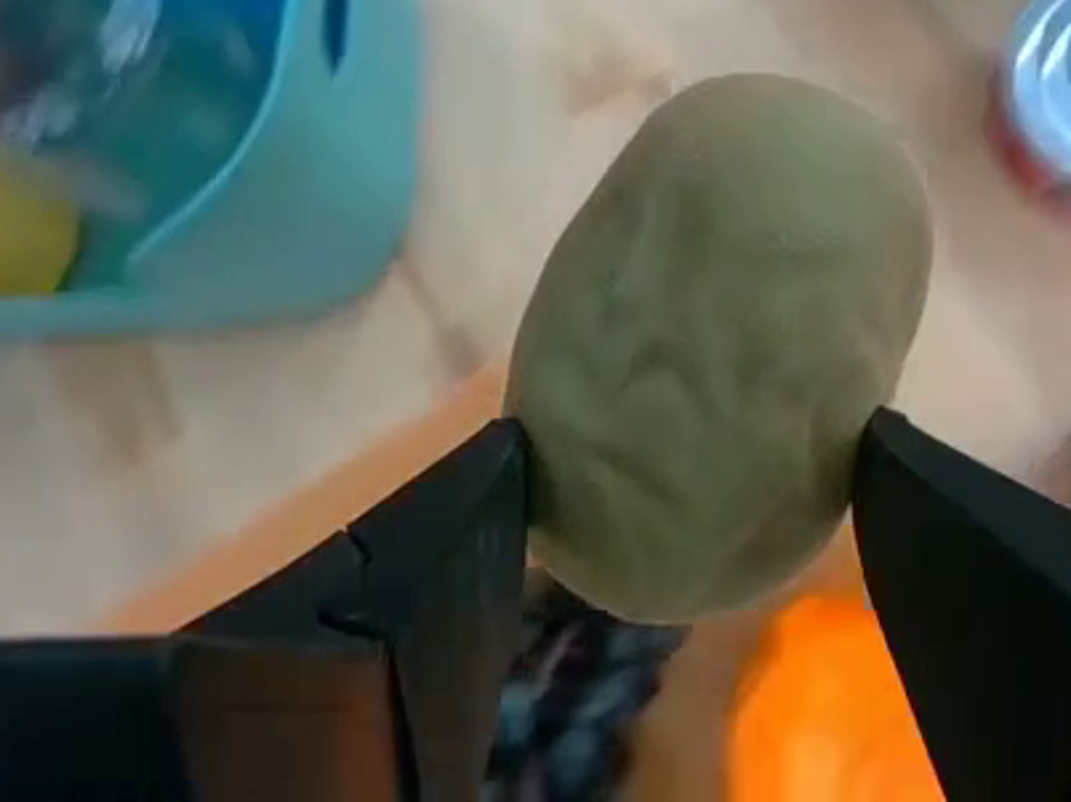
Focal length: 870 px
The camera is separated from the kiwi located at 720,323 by 4.1 in.
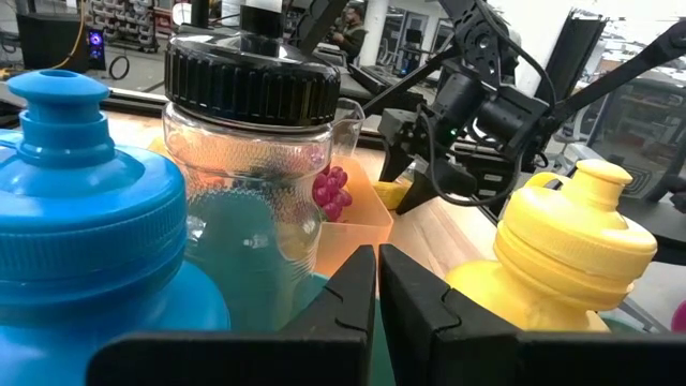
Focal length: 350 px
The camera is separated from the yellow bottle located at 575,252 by 4.7 in.
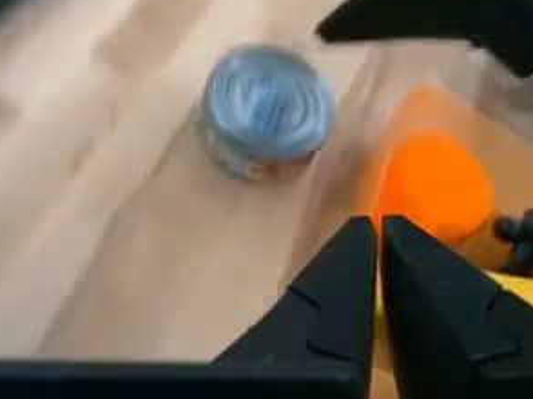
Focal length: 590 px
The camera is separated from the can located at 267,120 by 14.0 in.
